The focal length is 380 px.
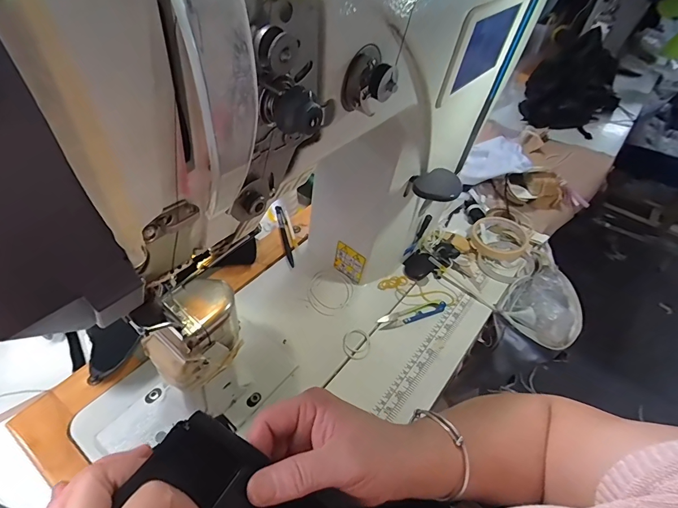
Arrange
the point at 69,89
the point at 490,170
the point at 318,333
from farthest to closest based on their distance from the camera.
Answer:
1. the point at 490,170
2. the point at 318,333
3. the point at 69,89

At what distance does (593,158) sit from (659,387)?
951mm

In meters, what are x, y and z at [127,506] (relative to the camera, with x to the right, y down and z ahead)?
(-0.094, 0.112, 0.171)

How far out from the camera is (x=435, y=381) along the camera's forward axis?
47.6 cm

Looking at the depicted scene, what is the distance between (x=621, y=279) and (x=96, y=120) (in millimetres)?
1909

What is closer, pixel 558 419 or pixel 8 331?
pixel 8 331

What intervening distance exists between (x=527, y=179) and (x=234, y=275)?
56.0cm

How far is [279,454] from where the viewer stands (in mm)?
249

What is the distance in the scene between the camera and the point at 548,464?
31.8cm

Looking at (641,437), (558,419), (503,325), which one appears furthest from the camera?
(503,325)

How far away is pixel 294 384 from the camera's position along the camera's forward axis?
0.458m

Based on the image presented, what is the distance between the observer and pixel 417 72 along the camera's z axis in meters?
0.290

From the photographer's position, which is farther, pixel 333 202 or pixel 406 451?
pixel 333 202

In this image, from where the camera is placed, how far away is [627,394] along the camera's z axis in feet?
4.174

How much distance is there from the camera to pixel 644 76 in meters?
1.192

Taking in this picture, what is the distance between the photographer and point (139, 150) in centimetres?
15.4

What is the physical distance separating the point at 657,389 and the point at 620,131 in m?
0.890

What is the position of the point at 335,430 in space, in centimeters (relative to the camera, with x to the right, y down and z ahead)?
(-0.2, 11.0, 23.9)

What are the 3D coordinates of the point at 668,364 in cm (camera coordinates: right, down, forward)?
(113.3, 38.2, 132.1)

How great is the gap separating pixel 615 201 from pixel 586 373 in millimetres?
983

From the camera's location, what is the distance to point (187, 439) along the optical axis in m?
0.215

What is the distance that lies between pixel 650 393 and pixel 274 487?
150.9 cm
